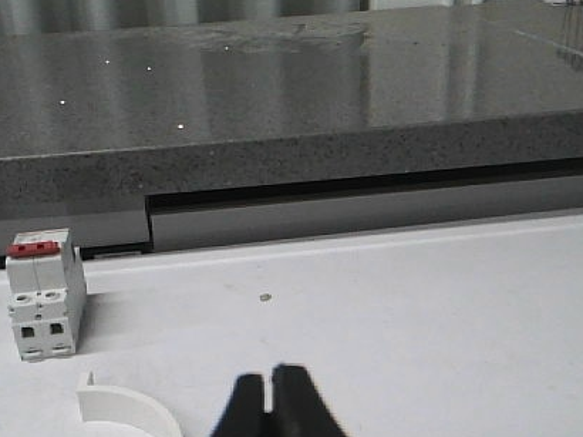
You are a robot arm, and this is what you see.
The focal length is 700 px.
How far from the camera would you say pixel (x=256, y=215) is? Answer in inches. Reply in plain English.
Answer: It's roughly 23.1 in from the lens.
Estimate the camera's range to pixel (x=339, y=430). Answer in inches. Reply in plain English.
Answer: 3.6 in or so.
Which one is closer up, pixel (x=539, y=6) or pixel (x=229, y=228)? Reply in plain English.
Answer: Pixel (x=229, y=228), I think.
